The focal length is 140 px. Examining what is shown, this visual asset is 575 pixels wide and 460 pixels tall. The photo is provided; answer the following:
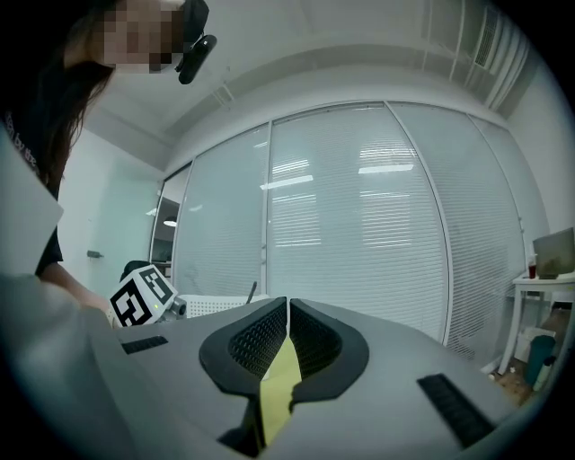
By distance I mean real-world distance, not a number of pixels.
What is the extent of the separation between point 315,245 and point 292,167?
0.57 m

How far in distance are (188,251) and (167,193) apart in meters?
1.23

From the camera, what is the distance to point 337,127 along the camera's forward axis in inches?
34.83

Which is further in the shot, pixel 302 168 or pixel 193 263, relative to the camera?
pixel 193 263

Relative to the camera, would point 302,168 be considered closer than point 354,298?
No

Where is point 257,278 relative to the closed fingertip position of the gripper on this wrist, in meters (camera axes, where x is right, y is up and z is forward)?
(-0.190, -0.261, 0.713)

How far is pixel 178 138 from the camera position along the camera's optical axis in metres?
1.80

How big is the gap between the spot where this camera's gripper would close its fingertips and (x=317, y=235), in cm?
68.4

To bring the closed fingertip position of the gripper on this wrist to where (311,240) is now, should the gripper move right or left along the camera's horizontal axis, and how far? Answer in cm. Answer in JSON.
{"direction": "right", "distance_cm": 13.8}

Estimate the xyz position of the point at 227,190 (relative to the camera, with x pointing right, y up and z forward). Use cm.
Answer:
(-50.8, 32.9, 105.9)

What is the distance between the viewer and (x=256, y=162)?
1028 millimetres

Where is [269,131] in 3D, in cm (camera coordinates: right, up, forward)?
(-17.6, 88.6, 107.0)

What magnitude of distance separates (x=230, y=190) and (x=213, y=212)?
23.4cm

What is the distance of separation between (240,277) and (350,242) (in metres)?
0.73

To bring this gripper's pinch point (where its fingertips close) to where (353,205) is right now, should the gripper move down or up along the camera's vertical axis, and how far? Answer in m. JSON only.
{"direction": "up", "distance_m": 0.192}

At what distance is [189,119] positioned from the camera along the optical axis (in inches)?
63.95

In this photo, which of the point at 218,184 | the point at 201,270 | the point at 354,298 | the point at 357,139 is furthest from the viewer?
the point at 218,184

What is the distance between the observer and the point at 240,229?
936 mm

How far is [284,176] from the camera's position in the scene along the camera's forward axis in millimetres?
924

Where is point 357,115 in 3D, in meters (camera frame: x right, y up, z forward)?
(0.565, 0.939, 0.853)

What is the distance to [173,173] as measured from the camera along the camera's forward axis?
1532 mm

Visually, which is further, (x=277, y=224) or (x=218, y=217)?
(x=218, y=217)

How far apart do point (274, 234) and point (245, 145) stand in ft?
2.97

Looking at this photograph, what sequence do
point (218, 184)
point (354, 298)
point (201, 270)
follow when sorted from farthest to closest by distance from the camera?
point (218, 184) → point (201, 270) → point (354, 298)

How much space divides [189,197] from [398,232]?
5.864 feet

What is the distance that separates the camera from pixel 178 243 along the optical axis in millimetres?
1141

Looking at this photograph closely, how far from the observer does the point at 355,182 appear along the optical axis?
2.482 feet
